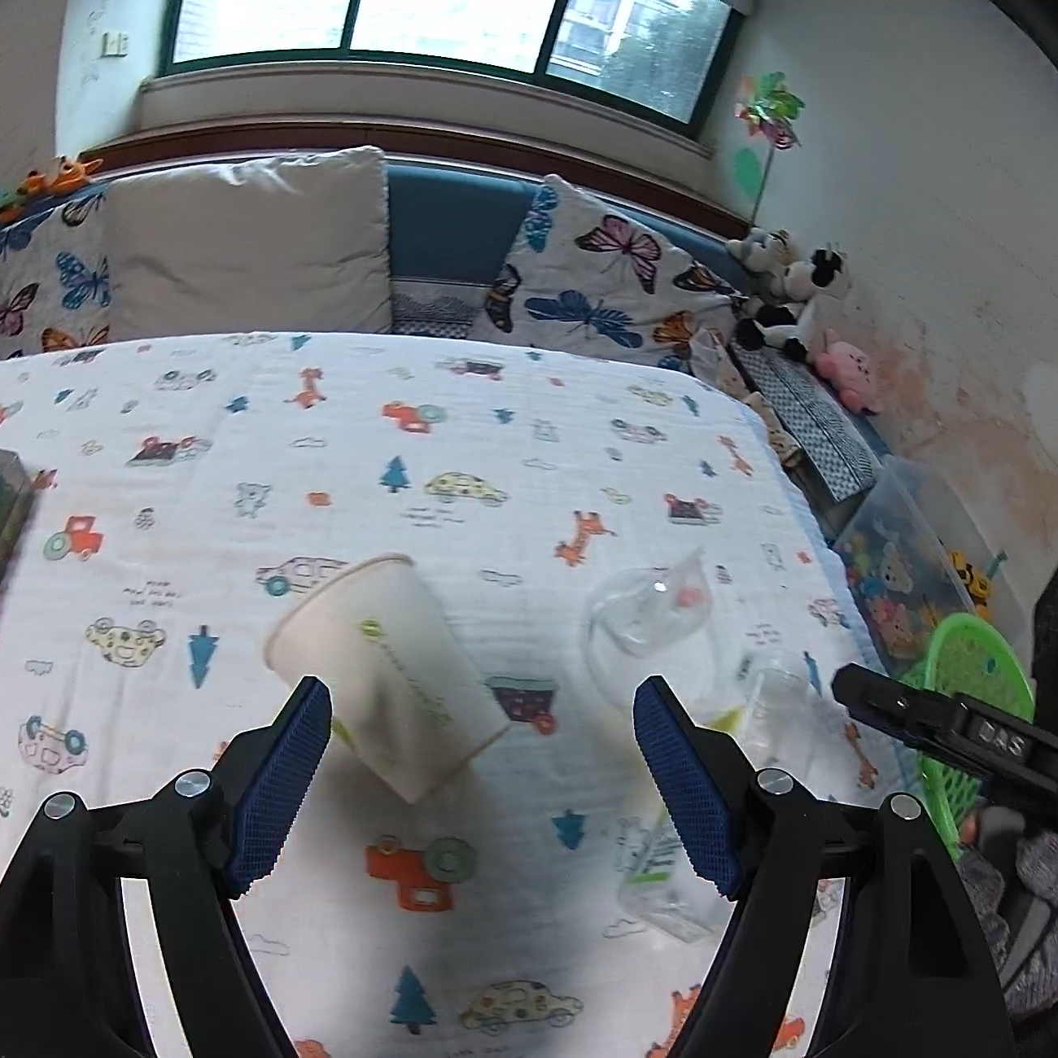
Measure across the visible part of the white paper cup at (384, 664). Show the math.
Actual size ≈ 8.3 cm
Edges: (317, 587), (469, 762)
Apparent size = √((469 − 317)² + (762 − 587)²) = 232 px
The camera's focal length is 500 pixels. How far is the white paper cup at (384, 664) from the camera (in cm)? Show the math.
Depth = focal length × actual size ÷ apparent size = 500 × 8.3 ÷ 232 = 17.9 cm
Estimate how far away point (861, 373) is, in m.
0.878
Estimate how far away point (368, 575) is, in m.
0.188
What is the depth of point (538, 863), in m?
0.189
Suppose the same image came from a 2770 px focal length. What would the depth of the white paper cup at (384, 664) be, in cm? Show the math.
Depth = focal length × actual size ÷ apparent size = 2770 × 8.3 ÷ 232 = 99.1 cm
